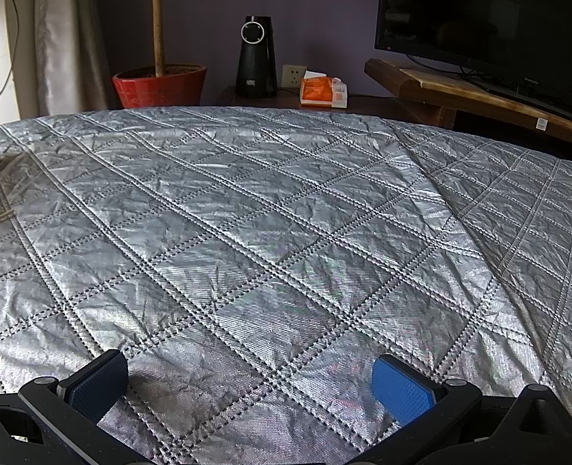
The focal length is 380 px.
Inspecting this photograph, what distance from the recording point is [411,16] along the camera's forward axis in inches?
35.67

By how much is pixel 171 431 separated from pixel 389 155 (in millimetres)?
333

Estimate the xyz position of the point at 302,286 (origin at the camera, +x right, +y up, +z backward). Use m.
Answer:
(0.009, -0.028, -0.202)

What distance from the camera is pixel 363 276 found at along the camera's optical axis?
212 mm

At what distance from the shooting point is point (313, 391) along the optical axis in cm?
14.6

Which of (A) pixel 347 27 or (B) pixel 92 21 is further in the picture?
(A) pixel 347 27

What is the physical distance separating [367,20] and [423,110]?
0.434 metres

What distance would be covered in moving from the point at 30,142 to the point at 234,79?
3.178 ft

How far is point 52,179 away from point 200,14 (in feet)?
3.592

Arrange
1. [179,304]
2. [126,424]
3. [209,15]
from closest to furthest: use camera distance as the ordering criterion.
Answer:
[126,424] → [179,304] → [209,15]

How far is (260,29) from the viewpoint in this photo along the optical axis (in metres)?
0.990

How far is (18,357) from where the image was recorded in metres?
0.140

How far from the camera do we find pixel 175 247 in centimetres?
22.2

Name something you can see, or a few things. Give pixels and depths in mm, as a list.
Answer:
- bare quilted cover [254,237]: 236 mm
- red plant pot [160,84]: 867 mm
- orange tissue pack [322,92]: 1034 mm
- black speaker [256,56]: 1027 mm

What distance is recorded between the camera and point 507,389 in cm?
14.8

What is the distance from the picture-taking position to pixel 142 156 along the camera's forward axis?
0.344m

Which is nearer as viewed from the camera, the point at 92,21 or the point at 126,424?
the point at 126,424

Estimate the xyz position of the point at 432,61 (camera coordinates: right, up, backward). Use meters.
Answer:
(0.550, 0.644, -1.244)
